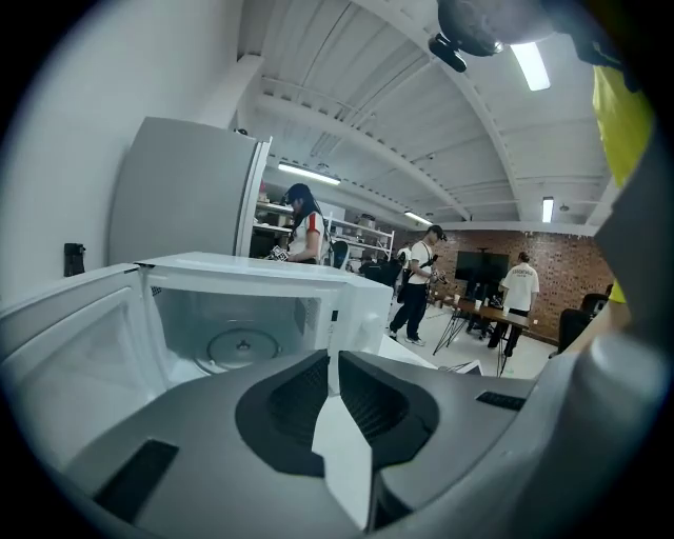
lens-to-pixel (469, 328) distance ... 244 cm
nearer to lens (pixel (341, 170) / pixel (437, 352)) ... Pixel (437, 352)
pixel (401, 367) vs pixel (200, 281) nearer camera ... Pixel (401, 367)
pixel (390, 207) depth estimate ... 387 cm
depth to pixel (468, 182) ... 226 cm
